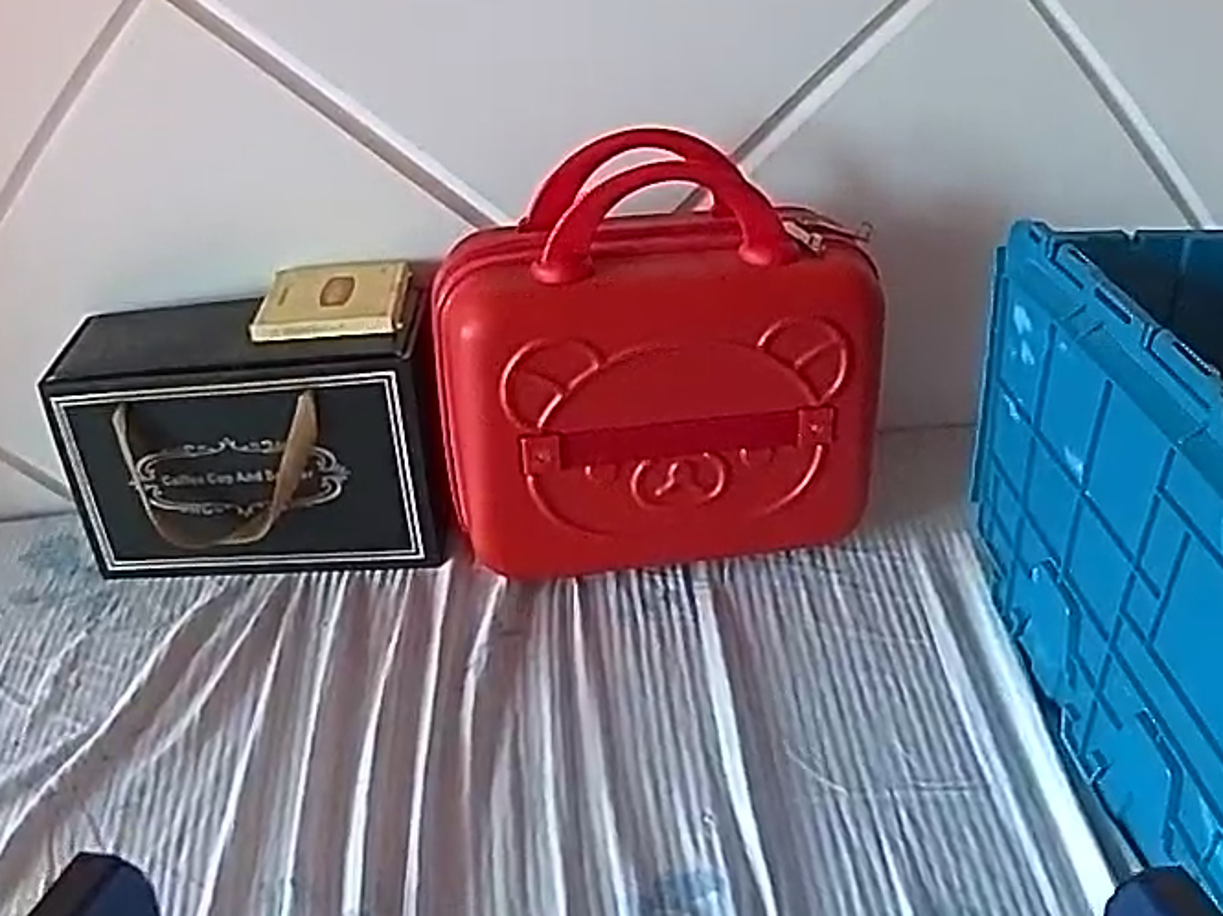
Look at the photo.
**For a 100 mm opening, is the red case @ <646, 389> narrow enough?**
No.

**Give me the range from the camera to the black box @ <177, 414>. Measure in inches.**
~29.3 in.

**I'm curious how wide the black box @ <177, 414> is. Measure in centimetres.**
~19.9 cm.

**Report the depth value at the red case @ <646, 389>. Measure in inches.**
~28.1 in.

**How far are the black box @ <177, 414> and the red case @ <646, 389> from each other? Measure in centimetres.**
~32.8 cm.

